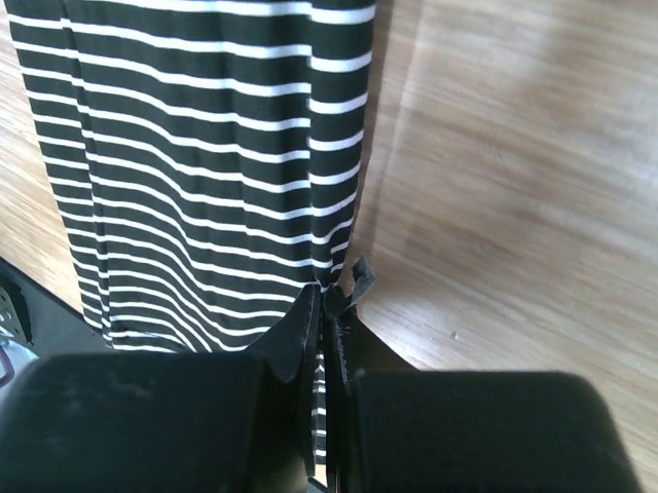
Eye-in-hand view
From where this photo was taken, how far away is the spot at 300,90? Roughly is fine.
Somewhere near 11 centimeters.

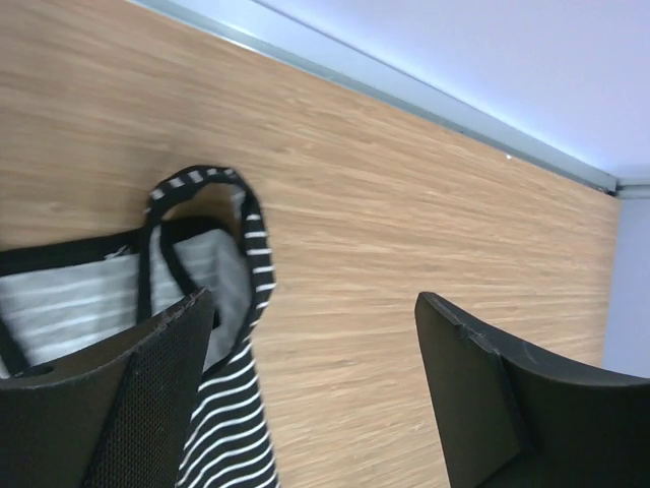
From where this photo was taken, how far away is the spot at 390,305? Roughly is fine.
Somewhere near 32 centimeters.

